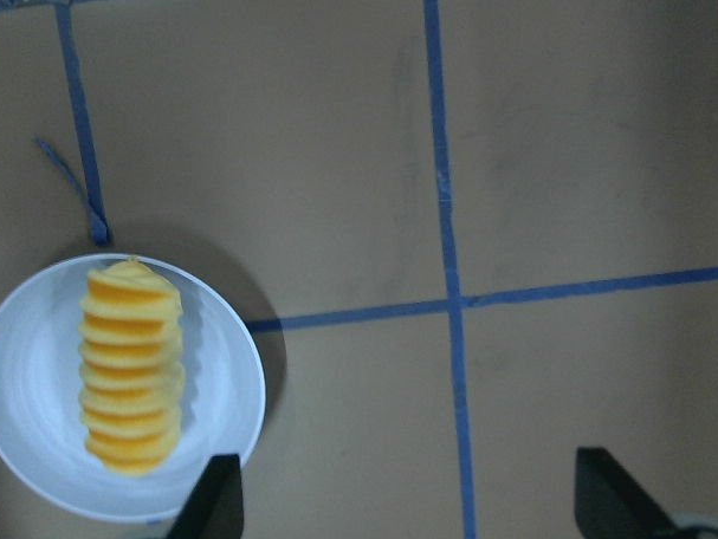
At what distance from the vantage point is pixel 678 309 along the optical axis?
406 mm

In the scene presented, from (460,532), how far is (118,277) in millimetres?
324

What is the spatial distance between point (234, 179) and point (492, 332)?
8.58 inches

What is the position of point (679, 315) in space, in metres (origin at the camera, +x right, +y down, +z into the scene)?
(0.242, 0.034, 0.407)

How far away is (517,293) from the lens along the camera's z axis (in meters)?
0.40

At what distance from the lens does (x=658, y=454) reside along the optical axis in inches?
16.89

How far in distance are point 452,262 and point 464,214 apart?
3.6cm

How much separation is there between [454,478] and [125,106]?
364mm

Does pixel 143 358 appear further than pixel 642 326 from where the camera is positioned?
No

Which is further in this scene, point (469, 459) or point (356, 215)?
point (469, 459)

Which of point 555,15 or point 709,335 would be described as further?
point 709,335

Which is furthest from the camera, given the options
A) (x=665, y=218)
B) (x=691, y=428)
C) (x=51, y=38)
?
(x=691, y=428)

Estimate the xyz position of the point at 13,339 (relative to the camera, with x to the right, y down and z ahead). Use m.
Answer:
(-0.245, 0.050, 0.391)

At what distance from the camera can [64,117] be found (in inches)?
14.66

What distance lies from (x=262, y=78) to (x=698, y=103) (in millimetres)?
305

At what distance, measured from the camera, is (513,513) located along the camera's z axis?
436 millimetres

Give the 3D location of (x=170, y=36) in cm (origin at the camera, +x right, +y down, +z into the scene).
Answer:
(-12.5, -15.6, 36.3)

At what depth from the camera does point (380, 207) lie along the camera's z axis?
388 mm

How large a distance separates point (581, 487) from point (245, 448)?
0.31m

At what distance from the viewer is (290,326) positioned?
405 mm

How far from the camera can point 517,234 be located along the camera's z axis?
1.290ft

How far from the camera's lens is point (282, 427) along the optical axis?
420mm

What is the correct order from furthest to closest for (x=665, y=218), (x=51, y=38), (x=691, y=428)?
1. (x=691, y=428)
2. (x=665, y=218)
3. (x=51, y=38)
